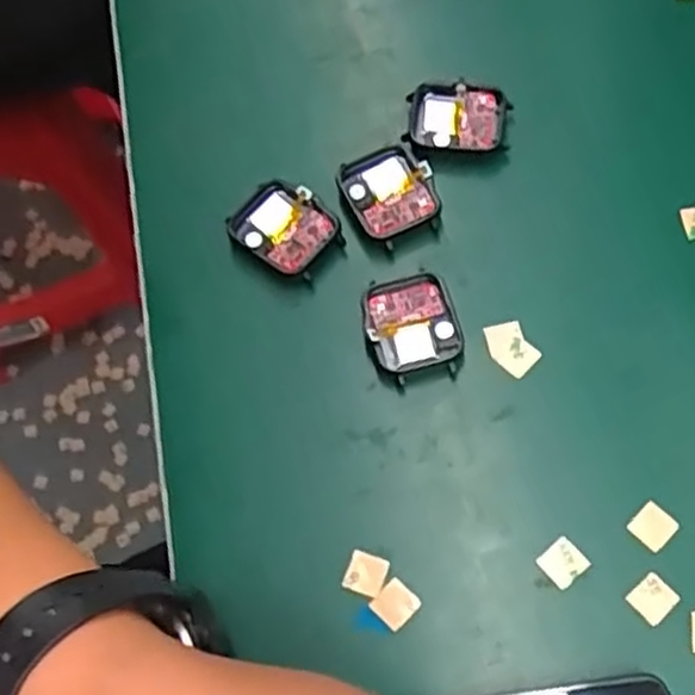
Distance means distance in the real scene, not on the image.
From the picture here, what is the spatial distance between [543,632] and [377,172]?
21.2cm

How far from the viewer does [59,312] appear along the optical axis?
1101 mm

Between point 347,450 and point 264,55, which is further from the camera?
point 264,55

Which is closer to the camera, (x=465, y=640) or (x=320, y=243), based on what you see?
(x=465, y=640)

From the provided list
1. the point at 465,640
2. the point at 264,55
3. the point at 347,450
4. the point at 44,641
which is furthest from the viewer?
the point at 264,55

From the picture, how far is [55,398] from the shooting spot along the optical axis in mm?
1178

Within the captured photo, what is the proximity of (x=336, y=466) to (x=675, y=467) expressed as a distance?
5.46 inches

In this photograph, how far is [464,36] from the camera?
0.431 meters

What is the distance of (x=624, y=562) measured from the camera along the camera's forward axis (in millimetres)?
324

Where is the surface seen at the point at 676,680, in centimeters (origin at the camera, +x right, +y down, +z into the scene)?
(12.5, 12.6, 30.6)

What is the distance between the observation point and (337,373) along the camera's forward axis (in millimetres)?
366

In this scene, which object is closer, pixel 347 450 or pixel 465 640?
pixel 465 640

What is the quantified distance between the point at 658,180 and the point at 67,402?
0.951 metres

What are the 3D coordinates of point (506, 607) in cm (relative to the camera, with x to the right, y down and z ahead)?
(6.2, 10.1, 32.2)

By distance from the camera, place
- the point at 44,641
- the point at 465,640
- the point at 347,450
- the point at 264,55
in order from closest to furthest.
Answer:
the point at 44,641 → the point at 465,640 → the point at 347,450 → the point at 264,55

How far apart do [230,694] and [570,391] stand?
0.621 feet

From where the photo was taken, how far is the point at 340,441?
35.7cm

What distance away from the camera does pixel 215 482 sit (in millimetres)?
357

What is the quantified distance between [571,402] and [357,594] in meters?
0.119

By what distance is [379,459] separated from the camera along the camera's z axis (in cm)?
35.2

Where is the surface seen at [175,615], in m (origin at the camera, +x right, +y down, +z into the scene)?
(-0.057, 0.092, 0.294)

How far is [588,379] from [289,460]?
5.15 inches

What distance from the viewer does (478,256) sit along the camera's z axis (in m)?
0.389
